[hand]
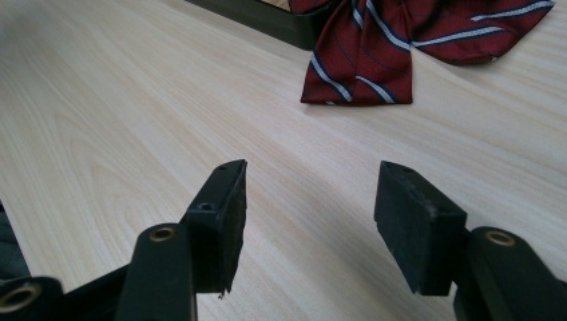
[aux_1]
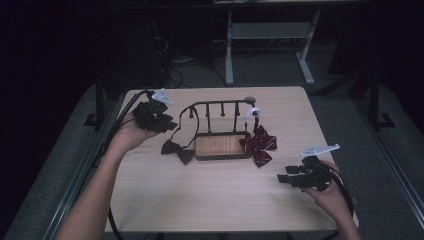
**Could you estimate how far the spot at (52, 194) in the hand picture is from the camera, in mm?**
212

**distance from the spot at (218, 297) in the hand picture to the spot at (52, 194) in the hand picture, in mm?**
158

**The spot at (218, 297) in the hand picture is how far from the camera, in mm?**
147

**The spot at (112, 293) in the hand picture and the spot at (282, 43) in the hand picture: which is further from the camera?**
spot at (282, 43) in the hand picture

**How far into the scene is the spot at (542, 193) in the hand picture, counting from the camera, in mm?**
129

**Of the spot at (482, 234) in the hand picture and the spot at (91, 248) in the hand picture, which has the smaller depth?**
spot at (482, 234) in the hand picture

